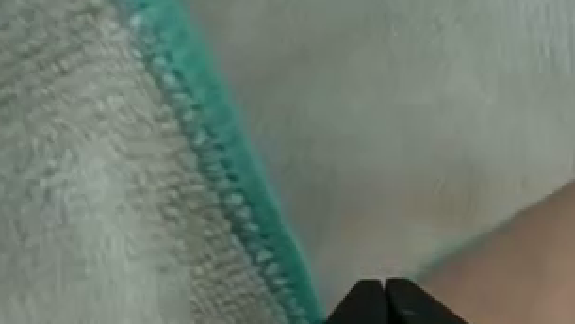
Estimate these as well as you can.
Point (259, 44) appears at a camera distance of 10.8 centimeters.
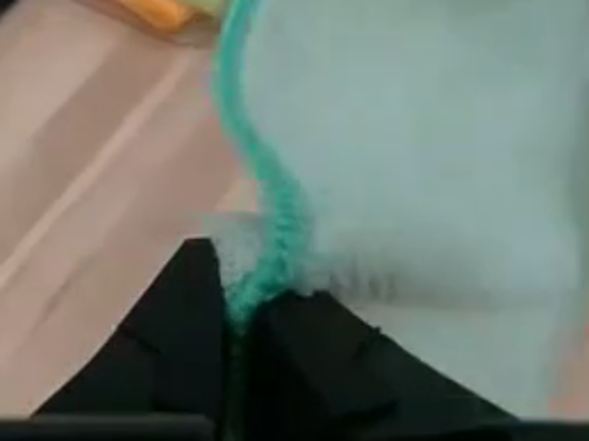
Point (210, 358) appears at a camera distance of 7.2 centimeters.
